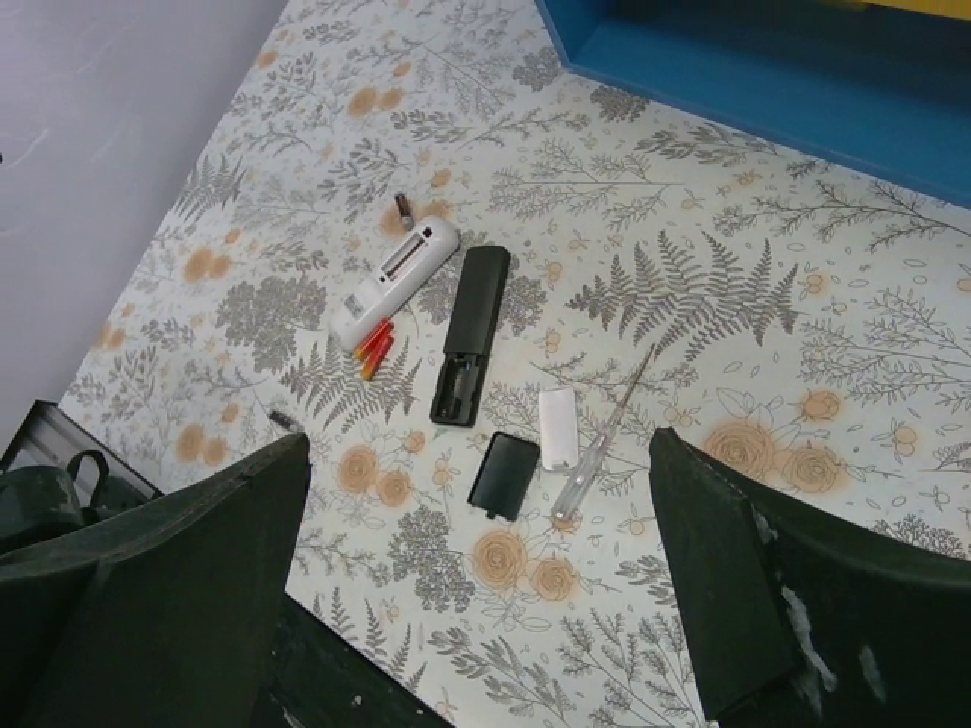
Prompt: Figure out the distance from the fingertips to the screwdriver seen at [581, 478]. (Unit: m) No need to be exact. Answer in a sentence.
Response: Distance from the claw tips to the screwdriver seen at [581, 478] is estimated at 0.26 m.

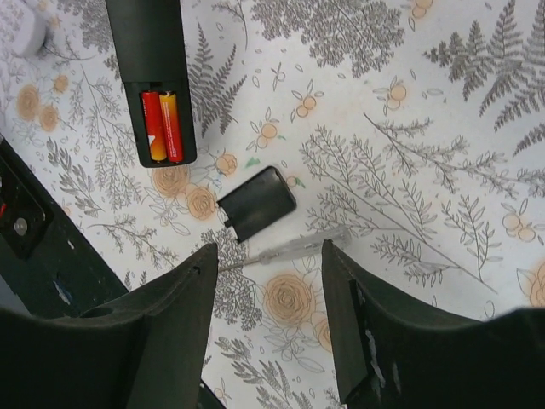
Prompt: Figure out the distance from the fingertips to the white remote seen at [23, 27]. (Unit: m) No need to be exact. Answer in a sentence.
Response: Distance from the claw tips to the white remote seen at [23, 27] is estimated at 0.37 m.

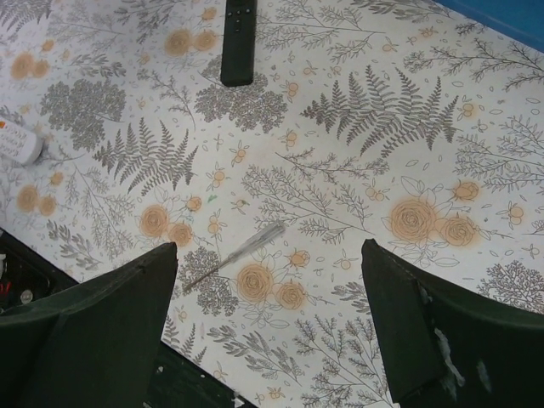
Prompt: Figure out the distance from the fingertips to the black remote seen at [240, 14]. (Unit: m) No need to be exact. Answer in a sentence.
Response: Distance from the claw tips to the black remote seen at [240, 14] is estimated at 0.36 m.

